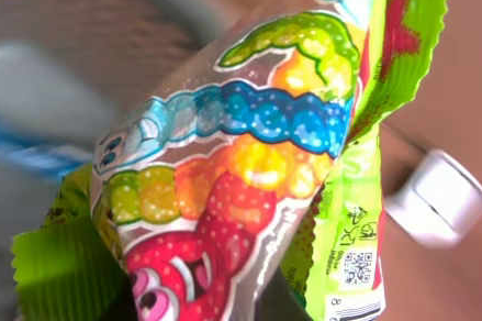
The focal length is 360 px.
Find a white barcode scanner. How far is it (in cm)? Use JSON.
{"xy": [437, 206], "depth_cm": 58.6}
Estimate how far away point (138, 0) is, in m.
0.57
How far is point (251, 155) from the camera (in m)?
0.07
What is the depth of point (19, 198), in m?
0.42
